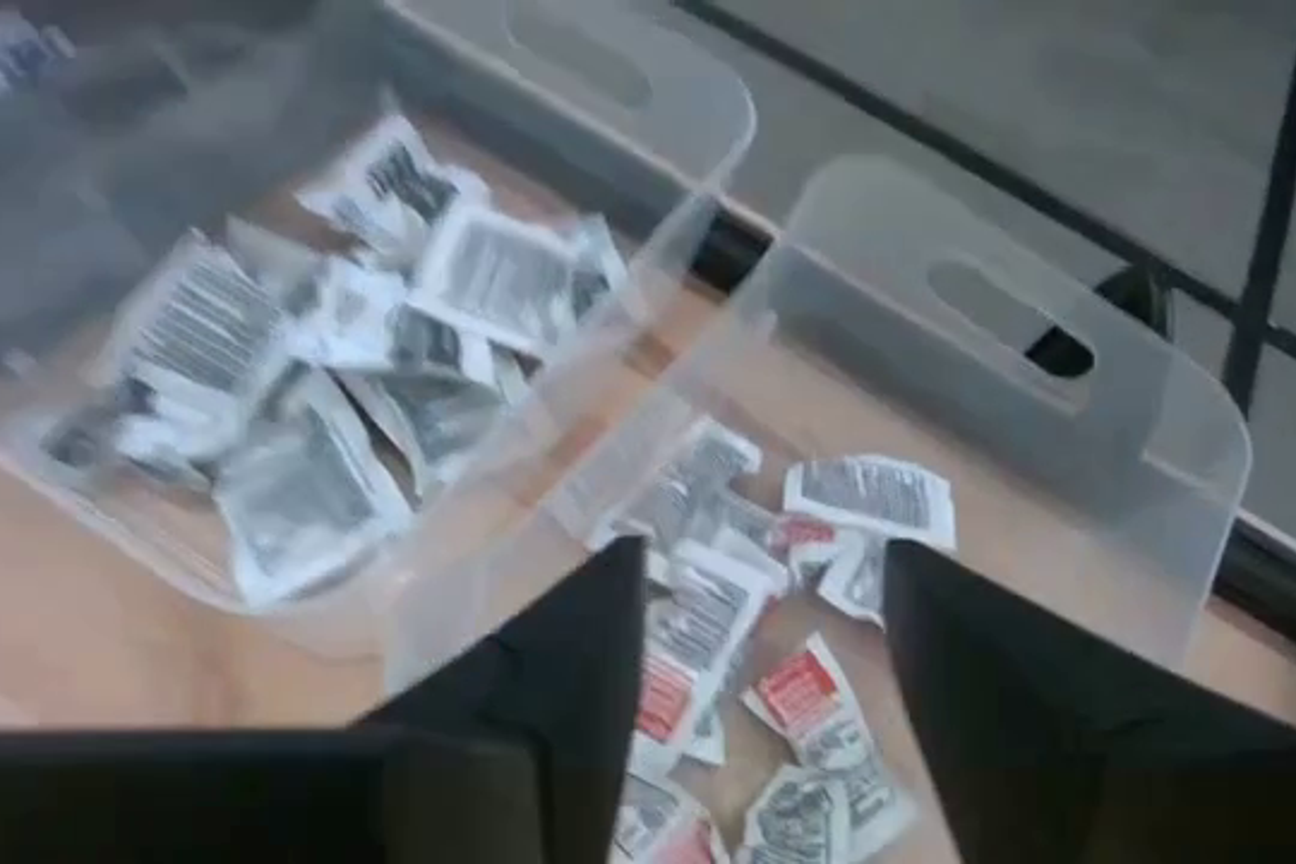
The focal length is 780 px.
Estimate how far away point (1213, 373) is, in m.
1.447
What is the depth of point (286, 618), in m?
0.208
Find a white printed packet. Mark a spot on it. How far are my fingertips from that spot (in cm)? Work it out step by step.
Where the fingertips would meet: pixel (765, 567), depth ≈ 10.9 cm
White printed packet: pixel (874, 493), depth ≈ 25.5 cm
Forward = object depth − fingertip depth = 25.5 − 10.9 = 14.6 cm
Right of the fingertips ≈ 5.0 cm
Down from the fingertips ≈ 0.1 cm
Straight-line distance = √(forward² + right² + down²) = √(14.6² + 5.0² + 0.1²) = 15.4 cm
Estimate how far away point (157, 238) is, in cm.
24.2
